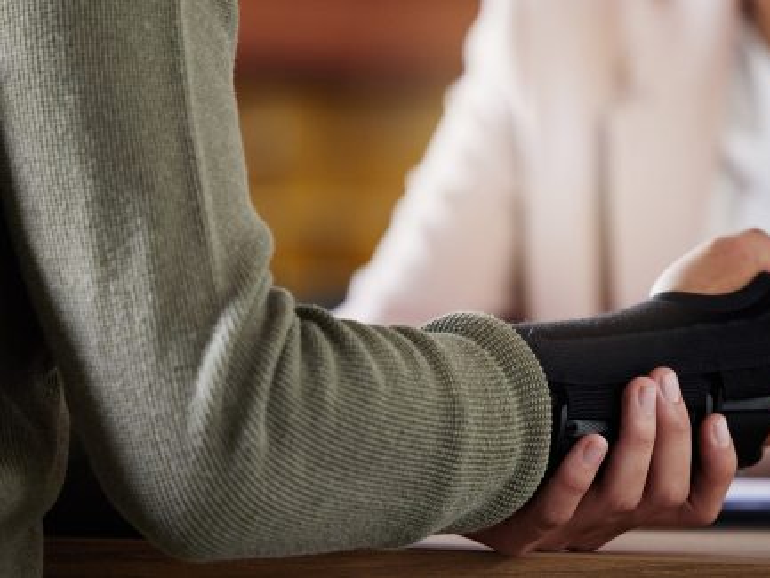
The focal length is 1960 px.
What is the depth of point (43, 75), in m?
0.815
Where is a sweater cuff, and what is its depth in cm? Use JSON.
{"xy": [521, 406], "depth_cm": 91.9}
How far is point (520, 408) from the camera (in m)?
0.918
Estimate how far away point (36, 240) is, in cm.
82.6
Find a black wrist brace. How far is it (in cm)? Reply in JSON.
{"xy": [694, 349], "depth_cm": 99.7}
